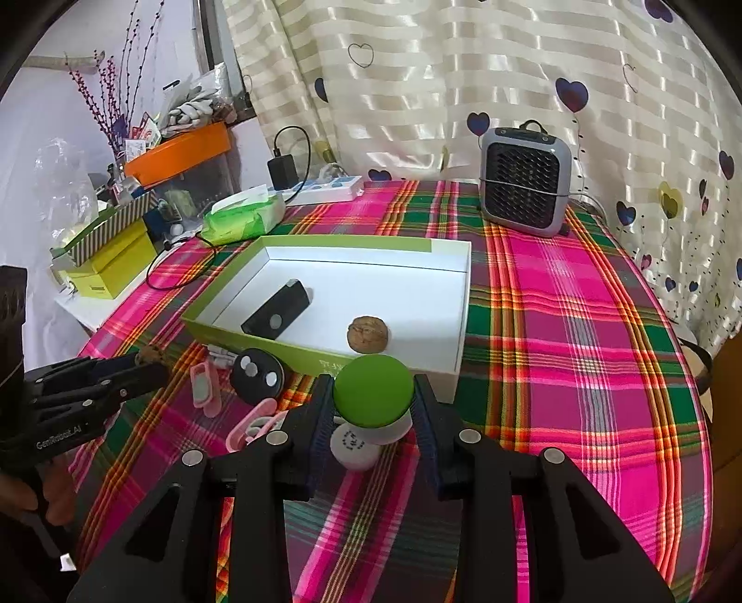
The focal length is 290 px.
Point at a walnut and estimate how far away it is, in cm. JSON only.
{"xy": [367, 331], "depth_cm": 20.3}
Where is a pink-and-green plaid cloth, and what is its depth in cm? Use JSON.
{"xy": [575, 363], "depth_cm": 17.6}
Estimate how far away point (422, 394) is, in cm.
9.9
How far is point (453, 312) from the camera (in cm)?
23.3
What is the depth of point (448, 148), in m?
0.44
